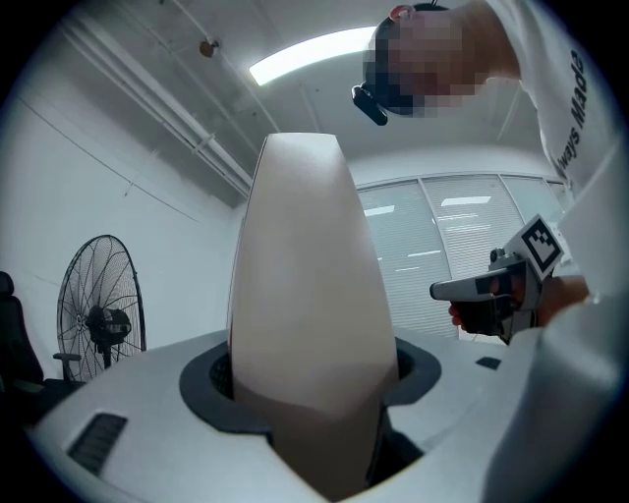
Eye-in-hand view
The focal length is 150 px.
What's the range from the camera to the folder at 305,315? It's about 53 millimeters away.
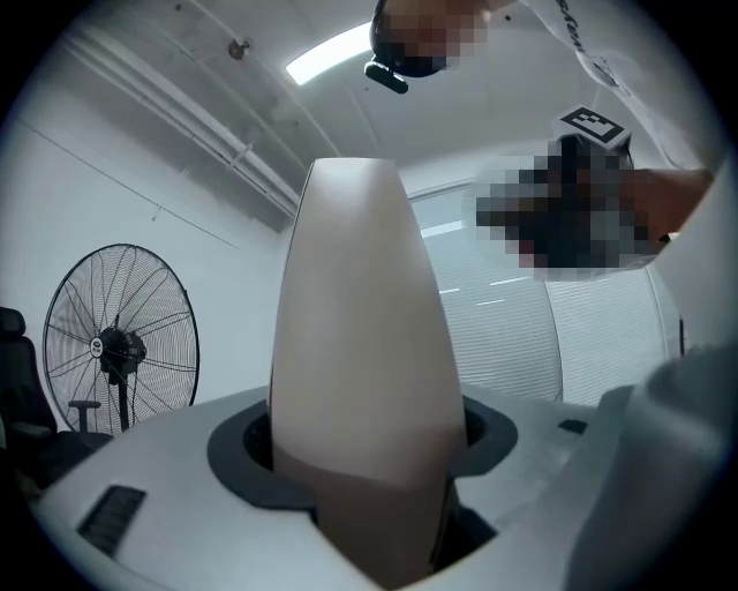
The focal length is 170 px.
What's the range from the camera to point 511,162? It's about 1168 millimeters away.
